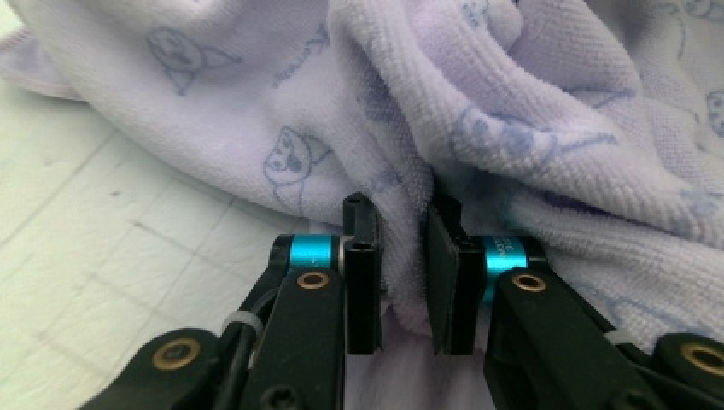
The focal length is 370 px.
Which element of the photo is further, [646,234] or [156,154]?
[156,154]

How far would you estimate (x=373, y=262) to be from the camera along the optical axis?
76 mm

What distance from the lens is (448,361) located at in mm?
99

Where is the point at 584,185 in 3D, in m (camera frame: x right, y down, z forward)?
(0.043, -0.004, 0.071)

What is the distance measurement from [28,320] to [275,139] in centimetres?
8.7

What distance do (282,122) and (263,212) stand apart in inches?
1.07

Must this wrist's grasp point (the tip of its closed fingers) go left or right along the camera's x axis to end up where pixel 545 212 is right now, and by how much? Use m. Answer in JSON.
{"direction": "right", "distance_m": 0.031}

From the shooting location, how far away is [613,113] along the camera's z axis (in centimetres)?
8.5

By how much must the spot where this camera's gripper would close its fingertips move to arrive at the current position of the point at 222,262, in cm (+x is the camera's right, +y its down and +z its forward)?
(-5.2, 1.0, 0.0)

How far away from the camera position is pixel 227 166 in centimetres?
10.1

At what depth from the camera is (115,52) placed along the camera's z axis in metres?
0.109

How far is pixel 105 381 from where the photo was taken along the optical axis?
98 millimetres

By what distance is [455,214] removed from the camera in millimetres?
85

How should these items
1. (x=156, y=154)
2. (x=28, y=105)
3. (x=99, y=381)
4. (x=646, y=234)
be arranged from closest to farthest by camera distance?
1. (x=646, y=234)
2. (x=99, y=381)
3. (x=156, y=154)
4. (x=28, y=105)

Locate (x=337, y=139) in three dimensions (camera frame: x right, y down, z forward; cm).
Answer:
(-0.6, -1.6, 9.3)

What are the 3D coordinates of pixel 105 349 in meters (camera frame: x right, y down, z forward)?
(-0.071, 0.040, 0.101)

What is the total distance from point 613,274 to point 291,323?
65 millimetres

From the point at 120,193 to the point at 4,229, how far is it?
0.114 ft

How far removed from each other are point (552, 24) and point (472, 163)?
38mm

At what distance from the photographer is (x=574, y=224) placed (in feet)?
0.255

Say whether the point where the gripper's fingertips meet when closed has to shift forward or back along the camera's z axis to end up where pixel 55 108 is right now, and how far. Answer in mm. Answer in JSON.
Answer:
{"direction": "forward", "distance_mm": 26}

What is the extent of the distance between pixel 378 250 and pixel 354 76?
0.126 ft

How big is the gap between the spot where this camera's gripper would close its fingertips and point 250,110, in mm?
58

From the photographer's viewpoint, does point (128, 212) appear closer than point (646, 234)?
No

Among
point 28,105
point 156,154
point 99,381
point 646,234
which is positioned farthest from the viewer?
point 28,105

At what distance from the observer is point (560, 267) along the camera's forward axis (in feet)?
0.267
